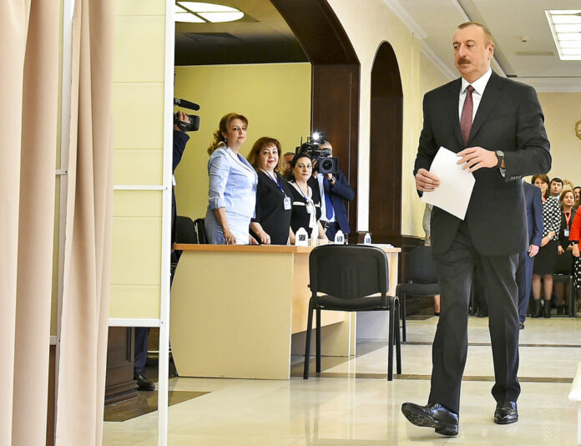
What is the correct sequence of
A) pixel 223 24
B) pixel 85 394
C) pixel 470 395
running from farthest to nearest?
pixel 223 24, pixel 470 395, pixel 85 394

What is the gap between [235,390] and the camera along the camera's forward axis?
5125 millimetres

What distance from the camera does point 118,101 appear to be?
3.28m

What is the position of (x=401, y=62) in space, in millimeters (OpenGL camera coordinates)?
(1321, 1905, -11164)

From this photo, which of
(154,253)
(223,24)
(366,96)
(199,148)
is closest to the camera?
(154,253)

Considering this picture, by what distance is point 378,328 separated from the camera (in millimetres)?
8195

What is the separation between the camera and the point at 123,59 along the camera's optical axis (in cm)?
326

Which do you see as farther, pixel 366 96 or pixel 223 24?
pixel 223 24

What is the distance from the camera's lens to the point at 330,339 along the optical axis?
274 inches

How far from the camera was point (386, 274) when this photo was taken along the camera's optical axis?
572 cm

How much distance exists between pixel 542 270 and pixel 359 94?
418cm

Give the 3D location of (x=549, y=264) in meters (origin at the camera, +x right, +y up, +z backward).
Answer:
(3.31, -0.53, -12.02)

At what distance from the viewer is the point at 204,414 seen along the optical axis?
4297 millimetres

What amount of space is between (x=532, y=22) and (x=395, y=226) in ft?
10.1

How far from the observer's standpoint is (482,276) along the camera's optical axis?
155 inches

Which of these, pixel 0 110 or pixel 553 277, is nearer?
pixel 0 110

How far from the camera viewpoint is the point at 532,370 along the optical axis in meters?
6.20

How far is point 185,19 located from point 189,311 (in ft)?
21.4

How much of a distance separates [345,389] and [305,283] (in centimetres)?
108

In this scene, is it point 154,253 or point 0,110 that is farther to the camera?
point 154,253

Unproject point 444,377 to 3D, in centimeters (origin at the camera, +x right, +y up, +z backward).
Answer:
(61, -61, -373)

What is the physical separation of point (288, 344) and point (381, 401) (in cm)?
93

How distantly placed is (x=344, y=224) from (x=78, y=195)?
19.6 ft
